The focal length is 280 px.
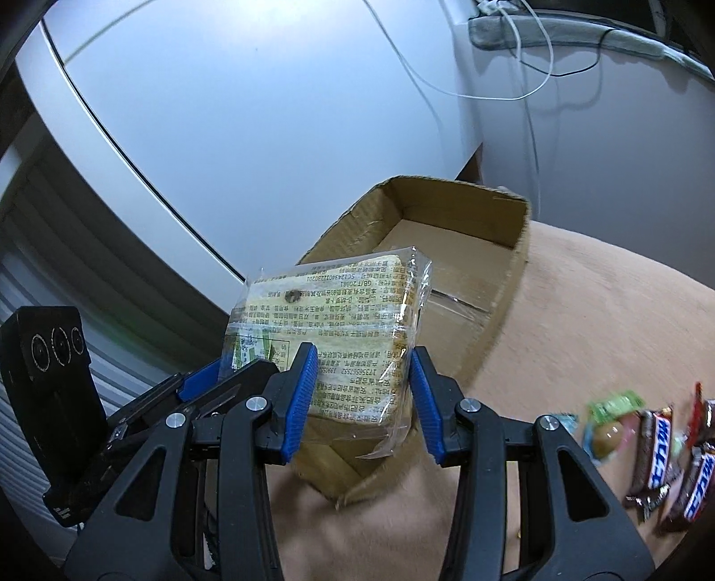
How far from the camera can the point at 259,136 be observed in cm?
24.4

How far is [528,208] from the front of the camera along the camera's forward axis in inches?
7.08

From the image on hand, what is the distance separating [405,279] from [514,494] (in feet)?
0.545

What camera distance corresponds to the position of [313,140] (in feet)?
0.957

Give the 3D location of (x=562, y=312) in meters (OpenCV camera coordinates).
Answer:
(0.167, 0.025, 0.182)

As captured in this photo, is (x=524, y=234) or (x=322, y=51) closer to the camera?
(x=524, y=234)

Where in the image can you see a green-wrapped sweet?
(612, 405)

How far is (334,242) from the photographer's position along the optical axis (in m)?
0.274

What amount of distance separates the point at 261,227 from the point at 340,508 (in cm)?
28.2

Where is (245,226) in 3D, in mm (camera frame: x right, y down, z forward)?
(-121, -59, 270)

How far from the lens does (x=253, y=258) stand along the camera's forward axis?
28.8cm

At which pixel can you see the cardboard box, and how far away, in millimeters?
(456, 242), 268 millimeters

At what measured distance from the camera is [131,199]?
169mm

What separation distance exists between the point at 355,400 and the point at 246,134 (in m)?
0.262

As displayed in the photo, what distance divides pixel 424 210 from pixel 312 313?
0.206 meters

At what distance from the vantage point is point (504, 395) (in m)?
0.169

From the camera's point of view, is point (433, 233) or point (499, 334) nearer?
point (499, 334)

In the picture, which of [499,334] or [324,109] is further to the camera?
[324,109]

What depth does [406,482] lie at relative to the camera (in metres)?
0.158
